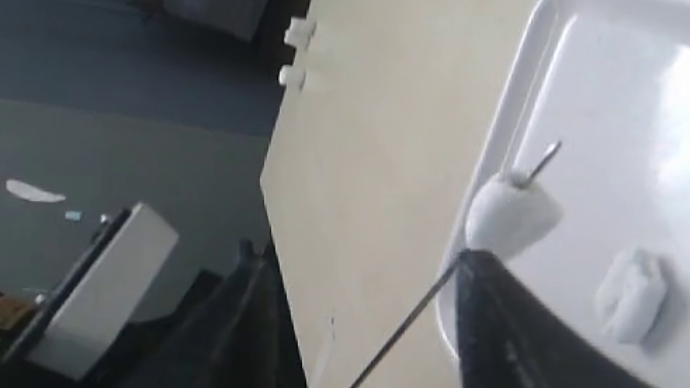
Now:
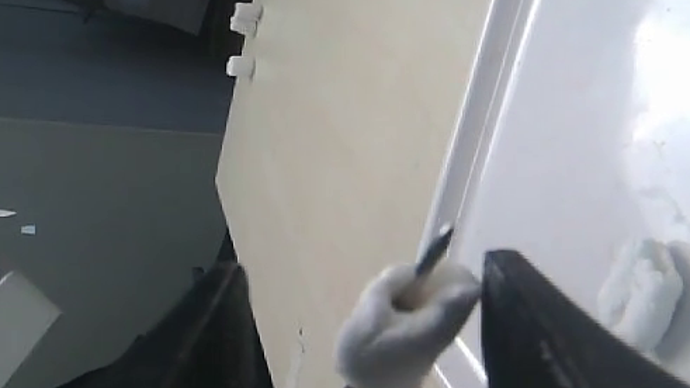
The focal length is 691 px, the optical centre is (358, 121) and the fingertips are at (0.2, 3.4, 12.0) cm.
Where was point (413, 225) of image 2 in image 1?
[442, 230]
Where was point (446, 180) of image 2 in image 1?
[471, 196]
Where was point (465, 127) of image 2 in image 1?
[491, 150]
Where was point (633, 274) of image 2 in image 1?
[625, 277]
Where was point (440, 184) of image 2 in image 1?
[466, 199]
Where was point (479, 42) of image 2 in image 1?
[508, 78]
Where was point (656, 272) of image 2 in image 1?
[644, 276]
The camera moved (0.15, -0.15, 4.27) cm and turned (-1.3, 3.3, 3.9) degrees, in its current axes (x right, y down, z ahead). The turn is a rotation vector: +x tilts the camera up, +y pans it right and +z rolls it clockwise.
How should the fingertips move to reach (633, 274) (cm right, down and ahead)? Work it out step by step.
In image 1: (625, 277)
Lens distortion: small
With the camera's turn undone = (625, 277) rotated by (1.3, -3.3, -3.9) degrees = (588, 241)
Parallax in x = 588 - 633 = -45 px
Pixels from centre = 588 - 358 = 230 px
Depth = (focal length * move right - pixels from centre * move ahead) / parallax = (691 * 0.15 - 230 * 4.27) / (-45) = (103.65 - 982.1) / (-45) = -878.45 / (-45) = 19.5 cm
Right of the camera = (x - centre x) * depth / focal length = (633 - 358) * 19.5 / 691 = 7.8 cm
Down from the camera = (y - centre y) * depth / focal length = (274 - 121) * 19.5 / 691 = 4.3 cm
Offset = (right, down, depth) - fingertips = (7.8, 4.3, 19.5) - (0.2, 3.4, 12.0) = (7.6, 0.9, 7.5) cm
Between the fingers? no
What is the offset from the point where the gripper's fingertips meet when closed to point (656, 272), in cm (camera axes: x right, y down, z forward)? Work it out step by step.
In image 1: (644, 276)
Lens distortion: small
With the camera's turn undone = (644, 276) rotated by (1.3, -3.3, -3.9) degrees = (606, 238)
Parallax in x = 606 - 656 = -50 px
Pixels from centre = 606 - 358 = 248 px
Depth = (focal length * move right - pixels from centre * move ahead) / parallax = (691 * 0.15 - 248 * 4.27) / (-50) = (103.65 - 1058.96) / (-50) = -955.31 / (-50) = 19.1 cm
Right of the camera = (x - centre x) * depth / focal length = (656 - 358) * 19.1 / 691 = 8.2 cm
Down from the camera = (y - centre y) * depth / focal length = (272 - 121) * 19.1 / 691 = 4.2 cm
Offset = (right, down, depth) - fingertips = (8.2, 4.2, 19.1) - (0.2, 3.4, 12.0) = (8.0, 0.8, 7.1) cm
Between the fingers? no
